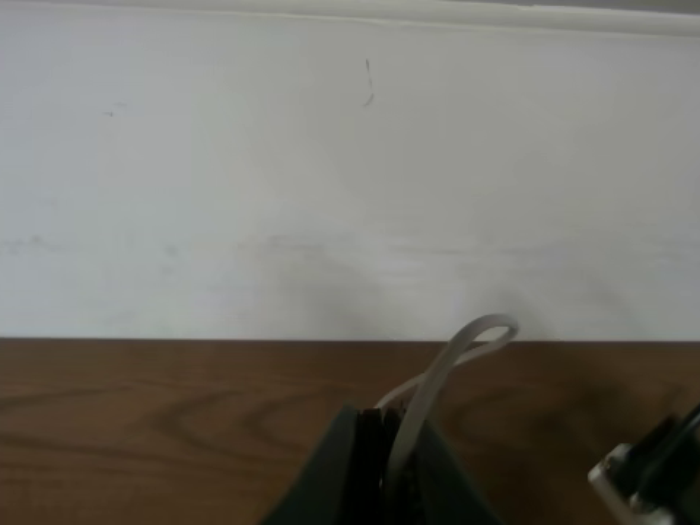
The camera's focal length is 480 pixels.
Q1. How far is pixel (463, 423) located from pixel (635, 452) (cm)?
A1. 28

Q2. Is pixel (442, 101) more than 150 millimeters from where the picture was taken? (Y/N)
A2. Y

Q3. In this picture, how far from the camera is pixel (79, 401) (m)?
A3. 0.50

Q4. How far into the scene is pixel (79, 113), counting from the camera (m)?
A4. 0.38

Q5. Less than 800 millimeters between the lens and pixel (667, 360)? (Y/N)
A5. Y

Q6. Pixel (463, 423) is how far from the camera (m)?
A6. 0.48

